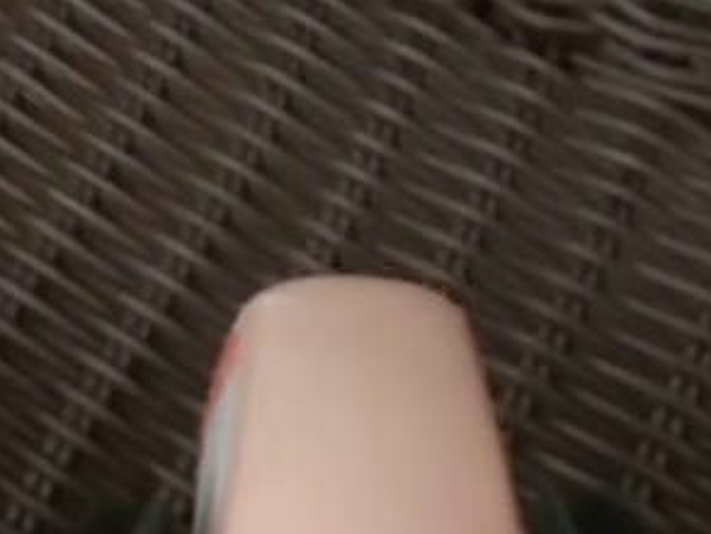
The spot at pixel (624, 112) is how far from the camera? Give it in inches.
Maybe 11.6 in.

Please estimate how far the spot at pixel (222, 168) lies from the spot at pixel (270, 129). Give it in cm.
Approximately 1.3 cm.

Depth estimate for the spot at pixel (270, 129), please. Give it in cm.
29.5 cm or so.

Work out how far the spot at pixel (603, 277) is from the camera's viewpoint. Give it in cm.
28.5 cm.

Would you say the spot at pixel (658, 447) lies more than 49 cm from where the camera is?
No.

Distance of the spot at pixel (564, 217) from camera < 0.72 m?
Yes.

